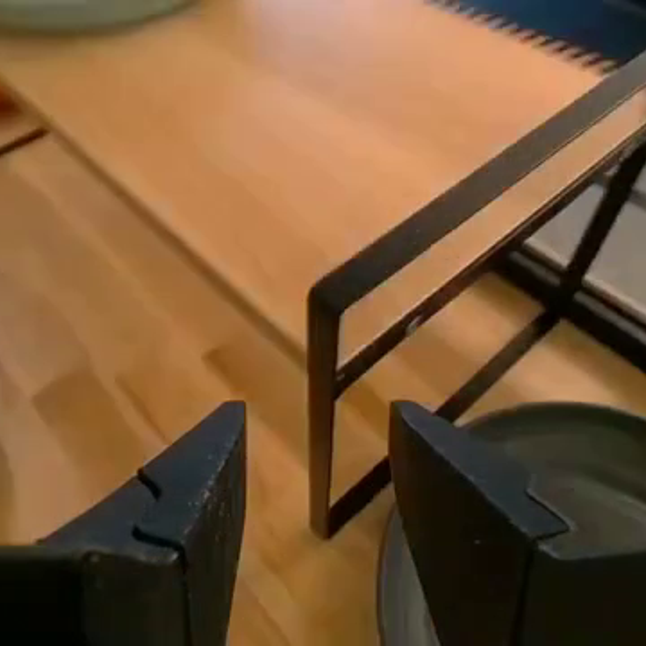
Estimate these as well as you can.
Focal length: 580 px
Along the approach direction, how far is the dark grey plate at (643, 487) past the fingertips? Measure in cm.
14.2 centimeters more.
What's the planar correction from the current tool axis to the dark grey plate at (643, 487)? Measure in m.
It's 0.173 meters to the right and 0.119 meters down.
